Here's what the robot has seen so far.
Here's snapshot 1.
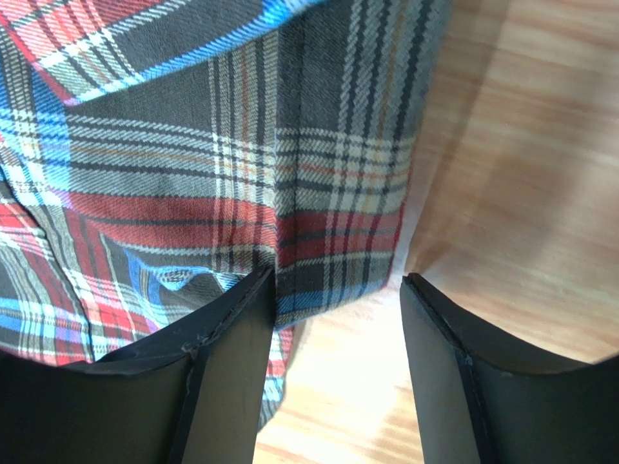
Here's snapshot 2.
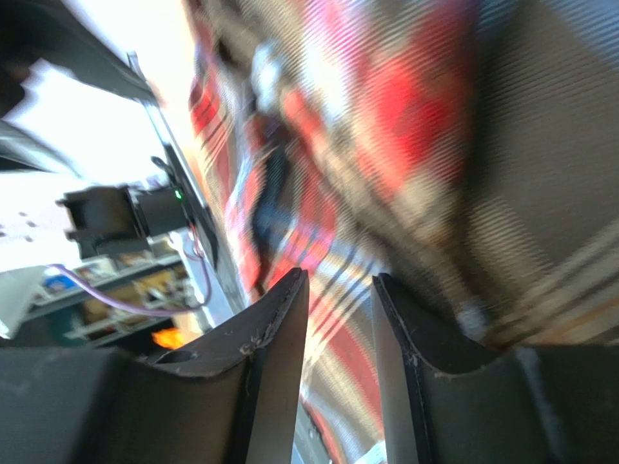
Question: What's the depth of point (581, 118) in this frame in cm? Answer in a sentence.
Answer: Relative to the camera, point (581, 118) sits at a depth of 7.8 centimeters.

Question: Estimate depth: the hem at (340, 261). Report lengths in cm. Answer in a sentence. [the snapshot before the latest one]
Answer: The hem at (340, 261) sits 14.1 centimeters from the camera.

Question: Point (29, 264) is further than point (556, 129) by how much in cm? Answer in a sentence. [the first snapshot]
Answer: The camera's distance to point (29, 264) is greater than its distance to point (556, 129) by 11.8 centimeters.

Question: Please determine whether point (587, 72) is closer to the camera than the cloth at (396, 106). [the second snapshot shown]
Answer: Yes

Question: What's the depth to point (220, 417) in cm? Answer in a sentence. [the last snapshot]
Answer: Judging by eye, point (220, 417) is 5.5 centimeters from the camera.

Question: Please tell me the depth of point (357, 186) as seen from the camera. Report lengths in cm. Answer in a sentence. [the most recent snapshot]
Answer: Point (357, 186) lies at roughly 13.1 centimeters from the camera.

